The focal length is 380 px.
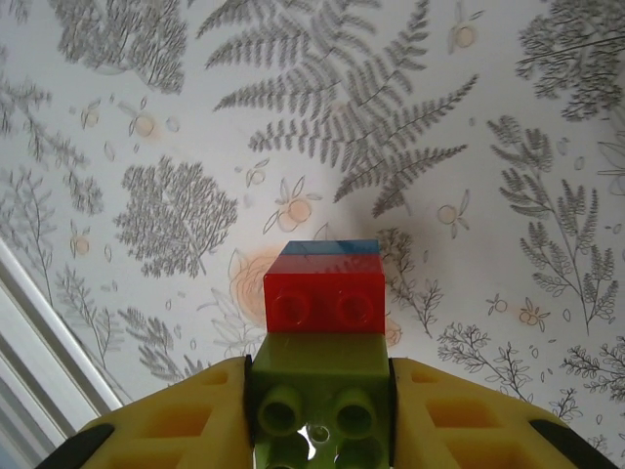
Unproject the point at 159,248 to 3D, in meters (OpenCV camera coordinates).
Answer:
(-0.078, 0.007, 0.190)

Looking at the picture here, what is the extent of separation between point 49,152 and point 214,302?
0.108 meters

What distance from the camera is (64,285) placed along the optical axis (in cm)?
20.1

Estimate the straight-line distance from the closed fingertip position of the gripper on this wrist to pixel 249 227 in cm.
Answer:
10.3

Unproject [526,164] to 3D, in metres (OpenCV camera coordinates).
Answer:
(0.091, -0.030, 0.163)

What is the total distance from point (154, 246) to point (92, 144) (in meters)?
0.056

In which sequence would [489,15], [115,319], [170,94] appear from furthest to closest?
1. [115,319]
2. [170,94]
3. [489,15]

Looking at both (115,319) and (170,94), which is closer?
(170,94)

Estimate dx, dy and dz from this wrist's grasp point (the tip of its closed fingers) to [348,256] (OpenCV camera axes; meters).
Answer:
(0.008, -0.029, 0.016)

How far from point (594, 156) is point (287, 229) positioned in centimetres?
13.6

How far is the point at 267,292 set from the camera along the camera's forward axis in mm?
98

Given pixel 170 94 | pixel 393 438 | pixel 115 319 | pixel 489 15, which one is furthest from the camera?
pixel 115 319

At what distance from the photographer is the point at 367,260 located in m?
0.106

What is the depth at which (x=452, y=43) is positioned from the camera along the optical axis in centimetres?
15.4

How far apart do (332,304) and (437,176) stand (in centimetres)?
9.8

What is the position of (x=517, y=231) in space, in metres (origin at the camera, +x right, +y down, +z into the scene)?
(0.091, -0.001, 0.170)

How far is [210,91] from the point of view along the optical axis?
16.8 centimetres

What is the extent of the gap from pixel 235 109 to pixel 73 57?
7.8 cm

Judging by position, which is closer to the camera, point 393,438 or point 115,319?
point 393,438

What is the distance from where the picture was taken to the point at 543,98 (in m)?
0.156

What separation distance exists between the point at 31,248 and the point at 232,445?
0.193 m

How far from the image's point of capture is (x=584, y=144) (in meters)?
0.159

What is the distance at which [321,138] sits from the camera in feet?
0.553

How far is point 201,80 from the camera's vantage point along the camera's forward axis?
167 millimetres

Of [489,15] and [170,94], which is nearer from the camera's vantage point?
[489,15]

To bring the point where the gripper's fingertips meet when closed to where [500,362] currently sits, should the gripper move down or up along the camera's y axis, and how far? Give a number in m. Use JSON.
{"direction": "down", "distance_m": 0.028}

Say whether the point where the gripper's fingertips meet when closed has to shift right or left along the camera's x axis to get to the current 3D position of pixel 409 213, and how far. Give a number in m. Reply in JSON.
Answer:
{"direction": "right", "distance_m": 0.042}
